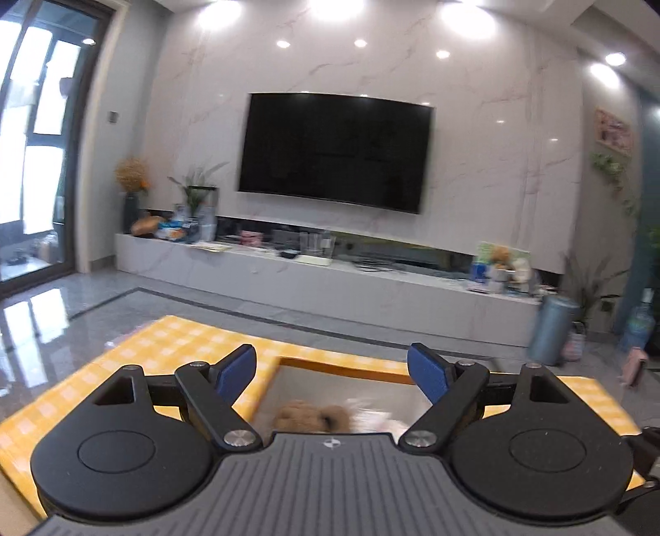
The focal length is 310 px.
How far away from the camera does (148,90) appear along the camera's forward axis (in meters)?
1.830

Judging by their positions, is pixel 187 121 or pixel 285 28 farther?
pixel 187 121

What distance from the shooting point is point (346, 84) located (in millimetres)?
1663

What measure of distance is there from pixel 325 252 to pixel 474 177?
41.71 inches

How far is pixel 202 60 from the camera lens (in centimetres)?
171.4

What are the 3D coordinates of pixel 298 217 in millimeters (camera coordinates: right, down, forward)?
(-212, -372, 1928)

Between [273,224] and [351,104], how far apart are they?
909 mm

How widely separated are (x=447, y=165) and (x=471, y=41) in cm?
95.7

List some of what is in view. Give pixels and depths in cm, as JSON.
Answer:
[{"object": "long low cabinet", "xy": [371, 285], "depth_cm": 172.5}, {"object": "grey floor", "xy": [124, 297], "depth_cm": 158.7}, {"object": "dark television", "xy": [334, 157], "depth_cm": 171.2}, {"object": "grey bin", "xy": [551, 330], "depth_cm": 142.6}]

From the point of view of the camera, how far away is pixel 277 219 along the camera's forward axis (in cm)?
195.2

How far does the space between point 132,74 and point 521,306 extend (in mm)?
3229

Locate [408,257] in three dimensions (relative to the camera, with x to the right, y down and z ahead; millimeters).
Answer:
(488, -116, 1904)

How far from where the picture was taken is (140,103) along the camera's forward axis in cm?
180.9

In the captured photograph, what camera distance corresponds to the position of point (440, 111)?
162.5 cm

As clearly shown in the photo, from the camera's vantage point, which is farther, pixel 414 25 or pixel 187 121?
pixel 187 121

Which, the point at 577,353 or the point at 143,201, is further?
the point at 143,201

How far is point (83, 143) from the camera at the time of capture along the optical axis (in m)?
1.497

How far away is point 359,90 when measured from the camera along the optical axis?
1.664 m
